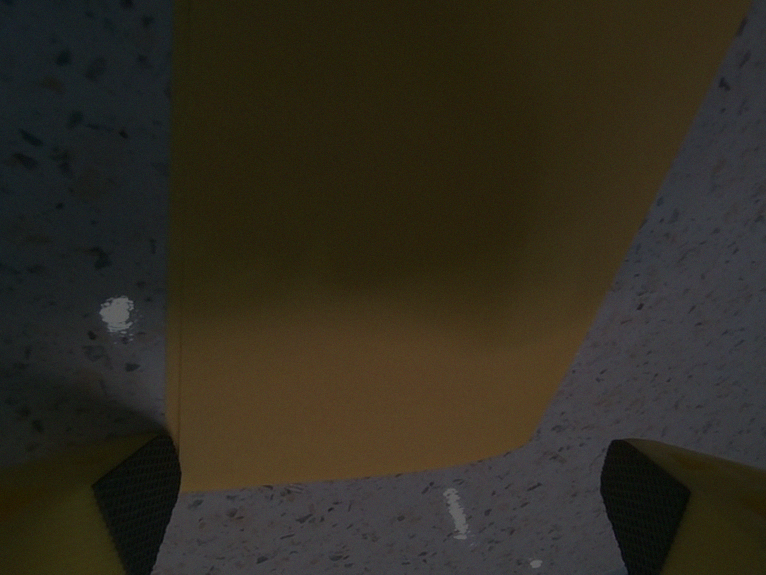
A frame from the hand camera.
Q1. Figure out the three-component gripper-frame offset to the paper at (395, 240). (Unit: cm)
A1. Right 0.1 centimeters, up 4.2 centimeters and forward 1.2 centimeters.

